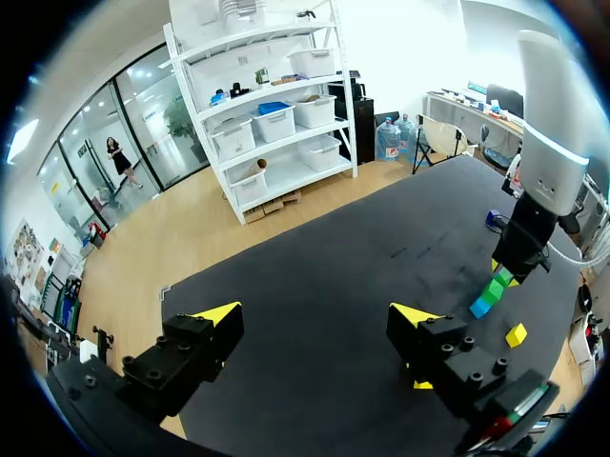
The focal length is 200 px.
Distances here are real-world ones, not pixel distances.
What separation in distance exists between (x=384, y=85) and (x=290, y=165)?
4.664 ft

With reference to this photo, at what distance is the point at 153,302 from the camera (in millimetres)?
1158

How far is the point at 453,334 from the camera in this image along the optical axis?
0.060 meters

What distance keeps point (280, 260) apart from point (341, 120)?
1.456m

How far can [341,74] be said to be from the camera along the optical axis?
1.137 m

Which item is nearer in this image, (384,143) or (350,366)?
(350,366)

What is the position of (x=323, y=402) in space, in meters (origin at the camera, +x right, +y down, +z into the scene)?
(0.014, 0.250, 0.217)

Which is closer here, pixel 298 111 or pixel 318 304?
pixel 318 304

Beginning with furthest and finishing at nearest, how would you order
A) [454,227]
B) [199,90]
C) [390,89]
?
[390,89] → [199,90] → [454,227]

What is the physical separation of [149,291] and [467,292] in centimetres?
198.4

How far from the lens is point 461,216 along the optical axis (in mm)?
411

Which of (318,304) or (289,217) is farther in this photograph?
(289,217)

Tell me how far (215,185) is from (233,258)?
210.7 cm

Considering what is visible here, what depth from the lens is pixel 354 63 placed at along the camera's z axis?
1420 mm

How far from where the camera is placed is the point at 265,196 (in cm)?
155.3

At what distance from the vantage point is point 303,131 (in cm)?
133.6

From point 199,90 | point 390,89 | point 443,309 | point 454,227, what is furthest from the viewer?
point 390,89

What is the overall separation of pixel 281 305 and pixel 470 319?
13.73 inches

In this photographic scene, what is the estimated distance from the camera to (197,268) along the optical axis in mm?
1355

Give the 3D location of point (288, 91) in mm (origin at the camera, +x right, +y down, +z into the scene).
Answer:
(-227, -1234, 1432)

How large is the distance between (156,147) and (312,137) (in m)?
2.335

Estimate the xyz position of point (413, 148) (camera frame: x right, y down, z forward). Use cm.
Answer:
(99.5, -85.3, 171.5)

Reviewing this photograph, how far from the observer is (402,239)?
39.7 centimetres
